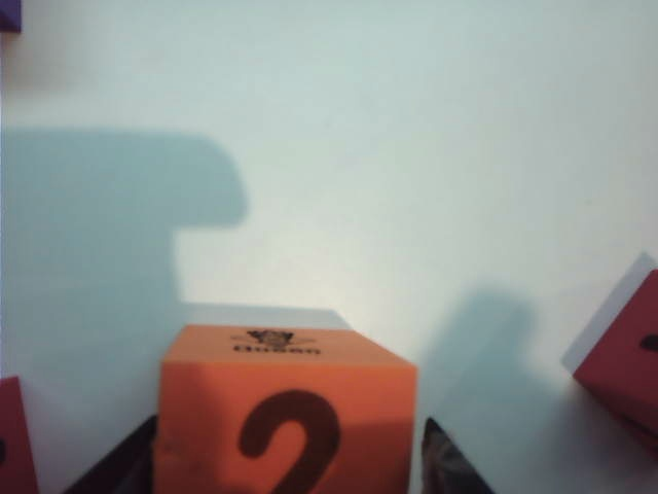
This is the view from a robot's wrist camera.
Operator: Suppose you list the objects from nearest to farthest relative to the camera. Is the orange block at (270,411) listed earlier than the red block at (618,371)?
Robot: yes
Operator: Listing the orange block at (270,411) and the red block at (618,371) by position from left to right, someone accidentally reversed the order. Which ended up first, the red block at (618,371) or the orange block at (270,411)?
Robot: the red block
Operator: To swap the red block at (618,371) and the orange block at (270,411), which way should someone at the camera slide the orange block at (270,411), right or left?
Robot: right
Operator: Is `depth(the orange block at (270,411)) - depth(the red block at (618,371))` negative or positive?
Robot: negative
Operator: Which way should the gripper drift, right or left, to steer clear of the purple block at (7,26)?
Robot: right
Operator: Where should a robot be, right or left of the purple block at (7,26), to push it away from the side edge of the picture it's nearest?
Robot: left
